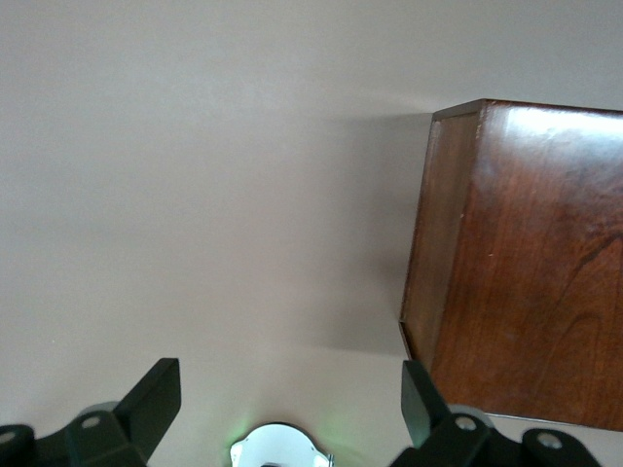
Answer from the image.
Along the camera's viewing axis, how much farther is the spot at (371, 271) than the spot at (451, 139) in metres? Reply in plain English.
By about 0.169 m.
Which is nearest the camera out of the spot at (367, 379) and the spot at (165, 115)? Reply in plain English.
The closer one is the spot at (165, 115).
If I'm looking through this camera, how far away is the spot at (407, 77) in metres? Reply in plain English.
I'd estimate 0.545 m.
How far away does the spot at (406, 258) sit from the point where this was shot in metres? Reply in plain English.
That's 0.611 m.
